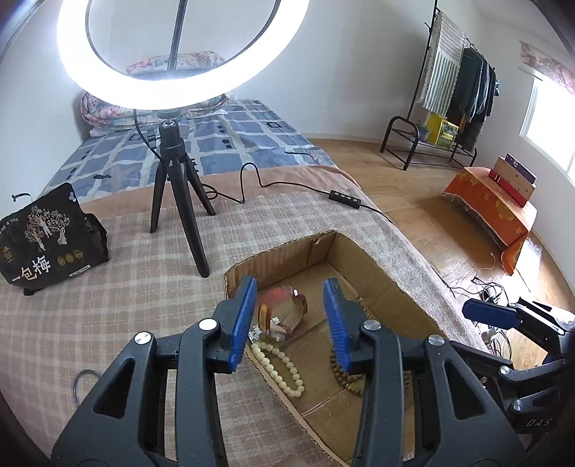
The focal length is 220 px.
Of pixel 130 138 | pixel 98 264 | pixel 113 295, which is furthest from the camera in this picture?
pixel 130 138

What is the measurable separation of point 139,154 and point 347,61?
158.9 centimetres

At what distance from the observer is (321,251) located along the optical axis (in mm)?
304

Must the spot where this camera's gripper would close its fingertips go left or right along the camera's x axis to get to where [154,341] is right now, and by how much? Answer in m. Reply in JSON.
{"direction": "left", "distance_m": 0.050}

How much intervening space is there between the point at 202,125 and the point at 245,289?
2.874ft

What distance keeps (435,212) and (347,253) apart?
120.2 centimetres

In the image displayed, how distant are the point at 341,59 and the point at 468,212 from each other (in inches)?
57.52

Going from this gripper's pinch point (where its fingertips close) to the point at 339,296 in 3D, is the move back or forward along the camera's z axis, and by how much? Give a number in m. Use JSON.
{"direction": "back", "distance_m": 0.029}

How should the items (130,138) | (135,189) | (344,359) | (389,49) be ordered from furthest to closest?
(389,49)
(130,138)
(135,189)
(344,359)

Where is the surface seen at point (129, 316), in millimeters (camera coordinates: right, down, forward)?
(-200, 114, 212)

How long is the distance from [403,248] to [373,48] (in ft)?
5.875

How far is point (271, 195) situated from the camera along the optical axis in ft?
1.442

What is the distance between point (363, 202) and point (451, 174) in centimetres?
208.2

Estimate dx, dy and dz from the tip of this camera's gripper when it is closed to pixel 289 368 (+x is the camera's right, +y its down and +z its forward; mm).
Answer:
(2, 117, 73)

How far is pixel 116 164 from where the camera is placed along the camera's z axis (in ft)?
1.605

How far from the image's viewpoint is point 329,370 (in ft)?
0.672

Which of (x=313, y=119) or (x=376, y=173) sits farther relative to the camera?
(x=313, y=119)

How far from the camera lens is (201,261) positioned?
0.933ft

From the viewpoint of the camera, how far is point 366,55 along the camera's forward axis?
1296 millimetres

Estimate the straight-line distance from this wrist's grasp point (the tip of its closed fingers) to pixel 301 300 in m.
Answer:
0.130

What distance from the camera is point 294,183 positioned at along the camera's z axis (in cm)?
47.7

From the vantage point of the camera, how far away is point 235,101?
4.027 ft

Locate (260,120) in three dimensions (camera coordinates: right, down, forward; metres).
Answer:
(-0.127, -0.487, 0.925)

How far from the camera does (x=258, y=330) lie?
23.1cm

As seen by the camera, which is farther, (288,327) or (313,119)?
(313,119)

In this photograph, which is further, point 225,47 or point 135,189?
point 225,47

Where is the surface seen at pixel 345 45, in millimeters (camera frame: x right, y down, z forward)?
(435, -1367, 1208)
